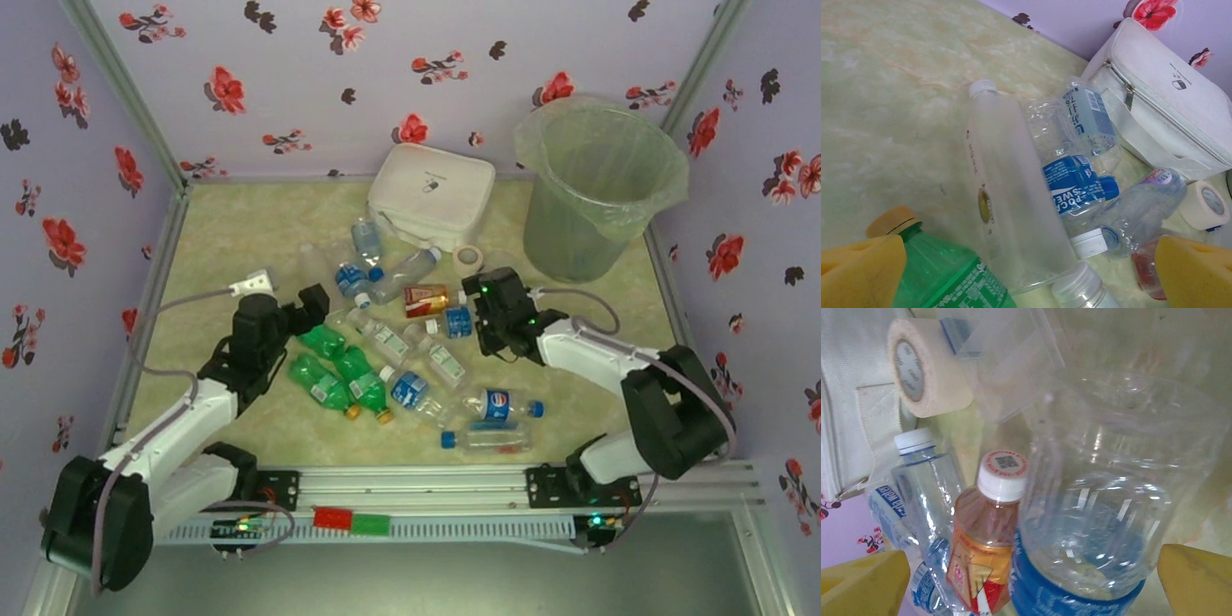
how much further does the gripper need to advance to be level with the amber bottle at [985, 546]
4.4 centimeters
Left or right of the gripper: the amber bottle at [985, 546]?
left
